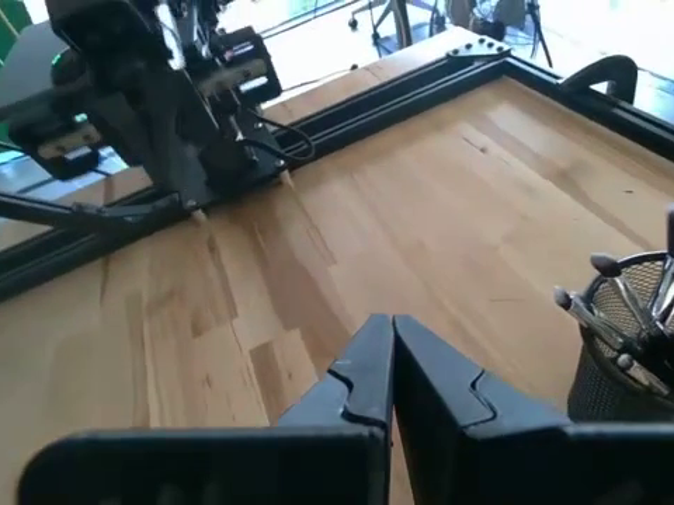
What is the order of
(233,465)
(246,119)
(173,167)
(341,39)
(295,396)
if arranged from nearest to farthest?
1. (233,465)
2. (173,167)
3. (295,396)
4. (246,119)
5. (341,39)

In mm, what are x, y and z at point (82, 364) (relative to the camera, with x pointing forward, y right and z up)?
(416, -228, -100)

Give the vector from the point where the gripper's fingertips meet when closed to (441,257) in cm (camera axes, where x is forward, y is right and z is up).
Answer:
(28.1, 7.5, 1.5)

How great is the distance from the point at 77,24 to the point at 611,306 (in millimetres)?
344

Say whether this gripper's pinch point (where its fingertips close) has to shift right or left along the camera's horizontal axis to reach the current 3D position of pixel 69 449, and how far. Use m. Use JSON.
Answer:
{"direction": "left", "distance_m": 0.035}

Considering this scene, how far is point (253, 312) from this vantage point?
15.87 inches

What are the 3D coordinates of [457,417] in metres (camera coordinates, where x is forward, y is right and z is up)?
(0.061, 0.016, -0.022)

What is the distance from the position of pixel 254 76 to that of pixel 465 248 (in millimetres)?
217

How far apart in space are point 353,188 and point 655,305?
1.043 feet

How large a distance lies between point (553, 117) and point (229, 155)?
35.3 centimetres

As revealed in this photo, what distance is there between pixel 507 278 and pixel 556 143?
18.4cm

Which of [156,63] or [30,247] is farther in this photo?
[30,247]

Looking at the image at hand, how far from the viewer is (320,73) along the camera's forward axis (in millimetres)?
2668

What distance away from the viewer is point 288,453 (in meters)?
0.04

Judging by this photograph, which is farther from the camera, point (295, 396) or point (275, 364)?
point (275, 364)

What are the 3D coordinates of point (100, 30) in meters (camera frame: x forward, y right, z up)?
(0.289, -0.147, 0.139)

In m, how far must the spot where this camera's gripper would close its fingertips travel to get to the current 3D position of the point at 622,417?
0.17

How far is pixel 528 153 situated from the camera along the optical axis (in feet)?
1.48

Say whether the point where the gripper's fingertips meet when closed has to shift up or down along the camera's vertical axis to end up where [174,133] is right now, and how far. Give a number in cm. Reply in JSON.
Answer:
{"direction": "up", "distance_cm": 9.8}

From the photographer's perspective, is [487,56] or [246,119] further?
[487,56]

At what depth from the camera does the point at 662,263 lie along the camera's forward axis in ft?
0.72

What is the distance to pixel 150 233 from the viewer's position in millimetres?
529

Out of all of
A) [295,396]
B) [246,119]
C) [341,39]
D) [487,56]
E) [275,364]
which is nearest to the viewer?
[295,396]

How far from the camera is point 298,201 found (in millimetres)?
498

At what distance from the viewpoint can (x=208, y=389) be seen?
1.177 ft

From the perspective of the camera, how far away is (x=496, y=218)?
404mm

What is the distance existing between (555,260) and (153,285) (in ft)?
1.22
